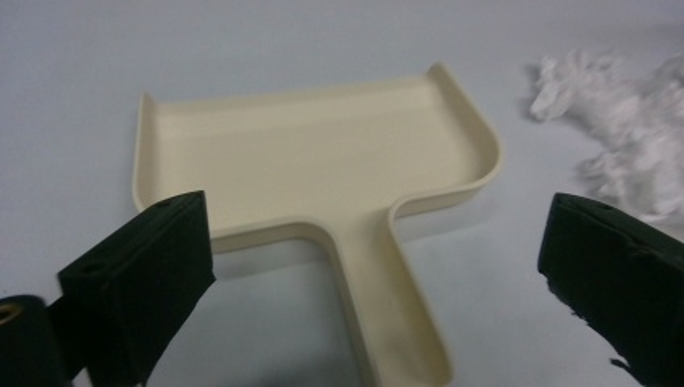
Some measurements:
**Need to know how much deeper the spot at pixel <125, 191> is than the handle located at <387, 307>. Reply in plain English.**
The range offset of the spot at pixel <125, 191> beyond the handle located at <387, 307> is 2.4 cm.

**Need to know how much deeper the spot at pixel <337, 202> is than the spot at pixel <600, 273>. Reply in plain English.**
The range offset of the spot at pixel <337, 202> beyond the spot at pixel <600, 273> is 9.8 cm.

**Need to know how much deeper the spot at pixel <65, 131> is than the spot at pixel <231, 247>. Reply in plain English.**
The range offset of the spot at pixel <65, 131> beyond the spot at pixel <231, 247> is 3.6 cm.

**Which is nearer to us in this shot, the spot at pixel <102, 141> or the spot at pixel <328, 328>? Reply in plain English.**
For the spot at pixel <102, 141> versus the spot at pixel <328, 328>, closer to the camera is the spot at pixel <328, 328>.

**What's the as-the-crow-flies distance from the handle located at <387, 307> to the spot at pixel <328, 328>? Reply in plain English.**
Straight-line distance, the handle located at <387, 307> to the spot at pixel <328, 328>: 2.5 cm.

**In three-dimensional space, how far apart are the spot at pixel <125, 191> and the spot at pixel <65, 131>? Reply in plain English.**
The distance from the spot at pixel <125, 191> to the spot at pixel <65, 131> is 5.7 cm.

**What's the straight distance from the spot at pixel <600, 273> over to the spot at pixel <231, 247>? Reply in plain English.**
As the crow flies, the spot at pixel <600, 273> to the spot at pixel <231, 247> is 12.7 cm.

